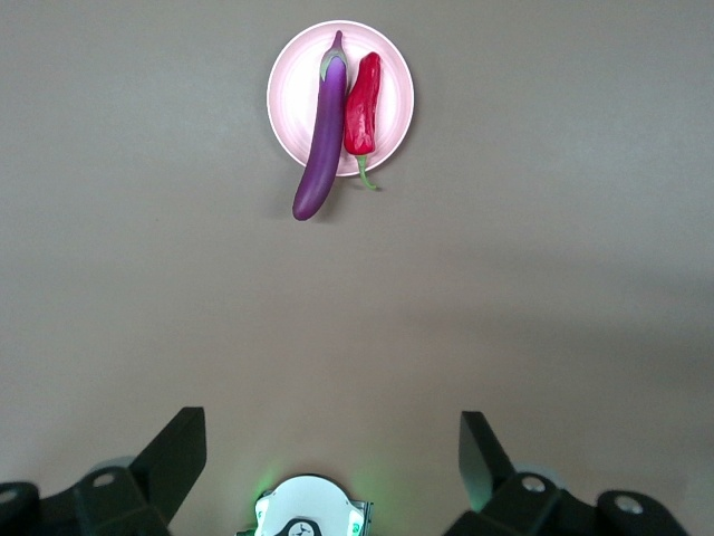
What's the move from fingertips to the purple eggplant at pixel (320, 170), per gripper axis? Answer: Left 1.6 inches, up 6.2 inches, forward 15.9 inches
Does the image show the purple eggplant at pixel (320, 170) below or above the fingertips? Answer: Above
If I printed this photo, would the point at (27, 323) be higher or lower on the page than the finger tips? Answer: Higher
